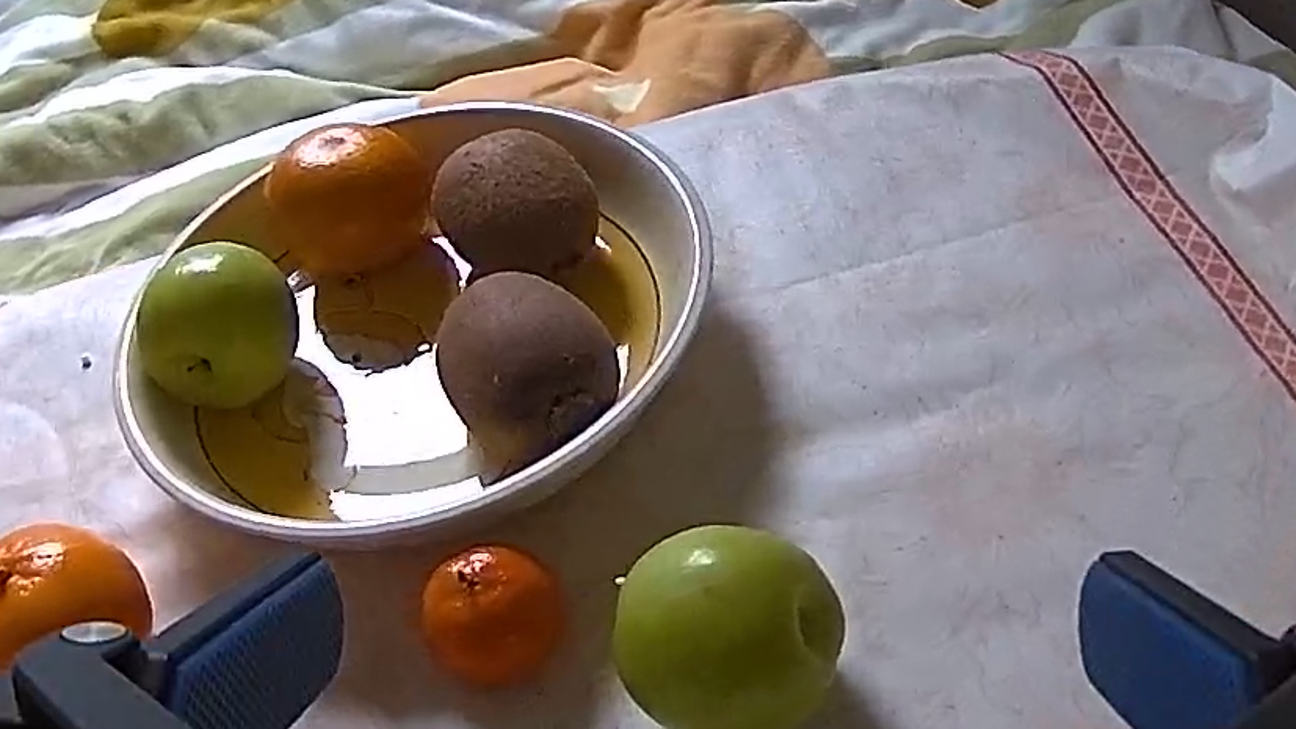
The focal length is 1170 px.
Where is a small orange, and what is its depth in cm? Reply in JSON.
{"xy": [488, 610], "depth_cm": 28.1}
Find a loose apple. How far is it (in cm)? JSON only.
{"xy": [731, 634], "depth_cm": 25.3}
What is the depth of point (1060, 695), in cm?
27.5
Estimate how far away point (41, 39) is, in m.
0.981
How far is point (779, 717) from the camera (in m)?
0.256
